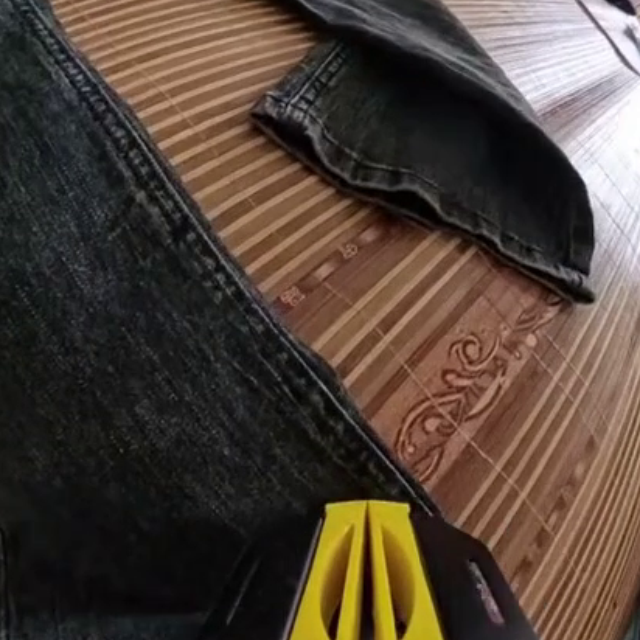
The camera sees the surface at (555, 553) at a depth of 22.0 cm.
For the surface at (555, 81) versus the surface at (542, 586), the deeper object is the surface at (555, 81).
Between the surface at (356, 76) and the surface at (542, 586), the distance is 33.7 cm.
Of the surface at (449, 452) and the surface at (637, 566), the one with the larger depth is the surface at (637, 566).
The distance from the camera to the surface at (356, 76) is 26.2 cm.
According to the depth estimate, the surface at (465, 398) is 23.3 cm from the camera.
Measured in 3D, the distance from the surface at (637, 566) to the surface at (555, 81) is 54.3 cm.
